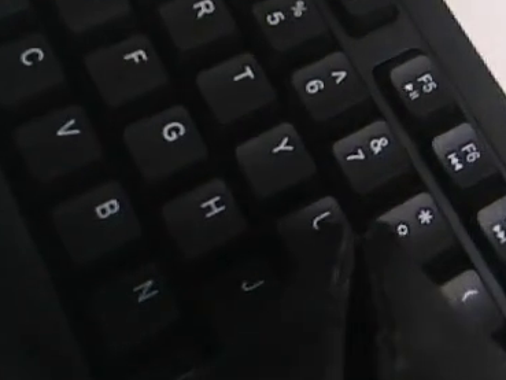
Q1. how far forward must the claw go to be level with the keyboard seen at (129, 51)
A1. It's 4.7 centimeters.

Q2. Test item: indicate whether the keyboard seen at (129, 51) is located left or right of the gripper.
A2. I'm going with left.

